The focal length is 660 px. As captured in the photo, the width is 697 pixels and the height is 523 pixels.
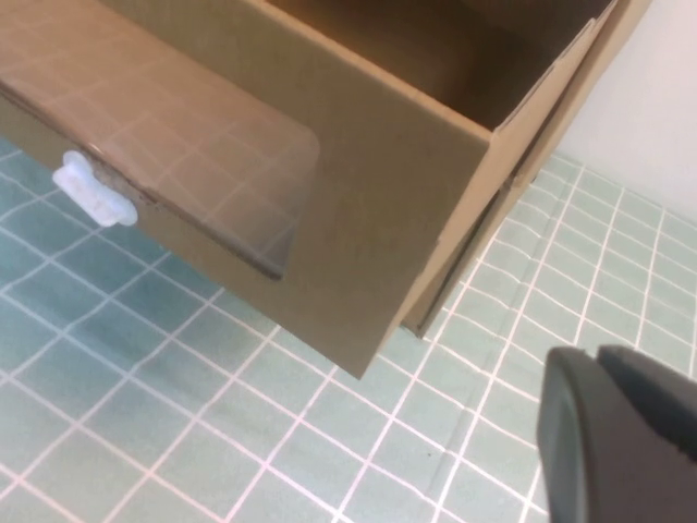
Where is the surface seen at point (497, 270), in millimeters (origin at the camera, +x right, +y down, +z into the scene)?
(129, 2, 541)

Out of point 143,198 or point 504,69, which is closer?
point 143,198

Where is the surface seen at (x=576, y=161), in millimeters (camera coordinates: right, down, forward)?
(258, -117, 722)

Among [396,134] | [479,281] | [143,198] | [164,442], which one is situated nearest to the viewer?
[396,134]

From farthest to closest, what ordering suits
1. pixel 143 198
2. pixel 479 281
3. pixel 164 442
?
pixel 479 281 → pixel 164 442 → pixel 143 198

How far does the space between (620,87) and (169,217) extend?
0.573m

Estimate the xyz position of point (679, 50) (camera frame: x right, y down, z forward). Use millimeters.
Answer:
(330, -213, 645)

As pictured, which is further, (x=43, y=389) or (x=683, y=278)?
(x=683, y=278)

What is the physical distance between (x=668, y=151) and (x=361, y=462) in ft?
1.685

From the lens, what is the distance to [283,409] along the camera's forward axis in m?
0.389

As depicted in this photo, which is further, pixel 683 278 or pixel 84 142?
pixel 683 278

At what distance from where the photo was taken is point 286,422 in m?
0.384

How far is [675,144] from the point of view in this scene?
2.256 ft

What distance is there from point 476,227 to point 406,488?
6.72 inches

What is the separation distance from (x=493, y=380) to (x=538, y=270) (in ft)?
0.469

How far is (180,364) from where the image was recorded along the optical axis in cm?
39.1

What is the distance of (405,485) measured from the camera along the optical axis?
376mm

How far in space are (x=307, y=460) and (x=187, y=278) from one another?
14.9 cm

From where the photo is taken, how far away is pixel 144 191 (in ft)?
0.879

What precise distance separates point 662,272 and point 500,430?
0.288 meters

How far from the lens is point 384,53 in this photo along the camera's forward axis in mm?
425

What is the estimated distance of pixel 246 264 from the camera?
0.253 metres

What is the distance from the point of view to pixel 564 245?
0.596 metres
